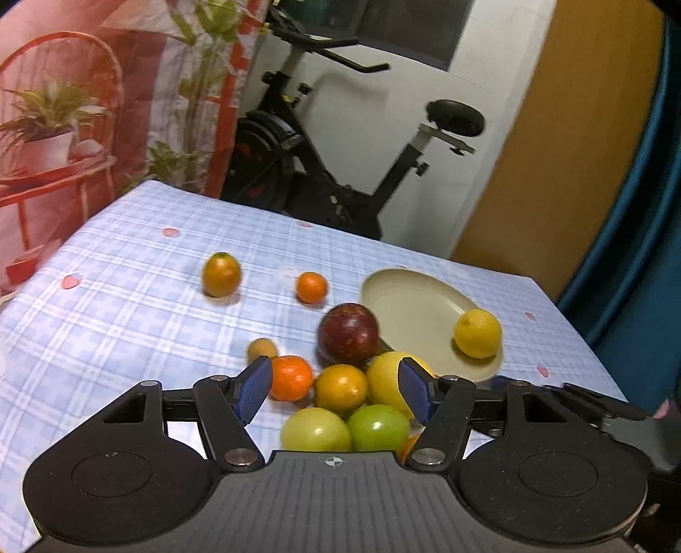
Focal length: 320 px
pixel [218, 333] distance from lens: 278 mm.
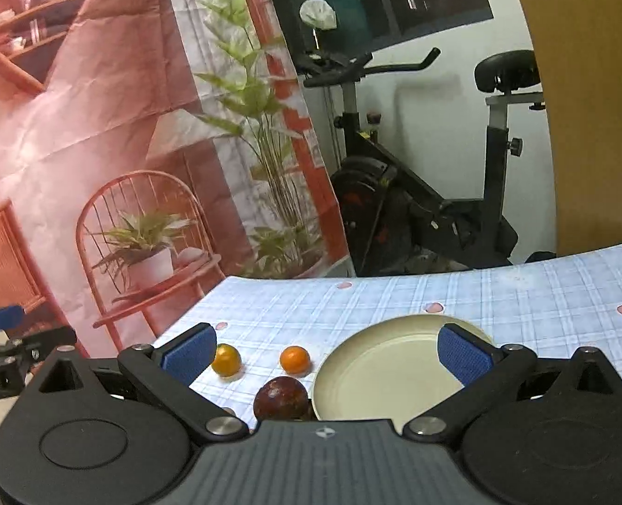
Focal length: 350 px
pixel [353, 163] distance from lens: 1283 mm.
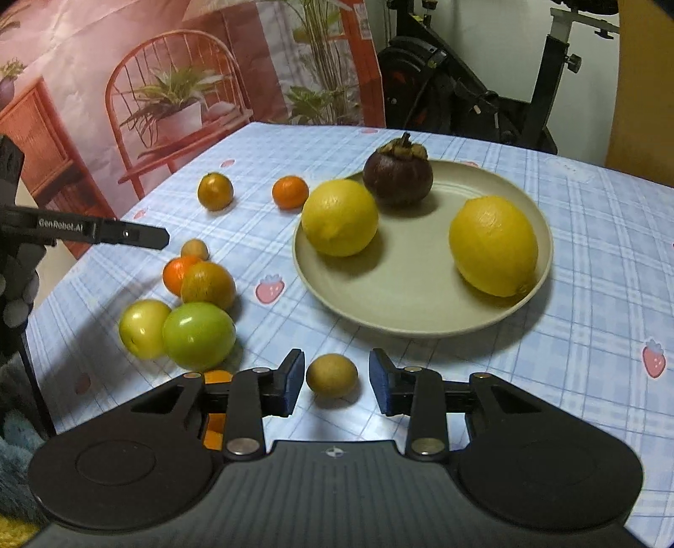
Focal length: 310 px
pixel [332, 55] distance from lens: 851 mm.
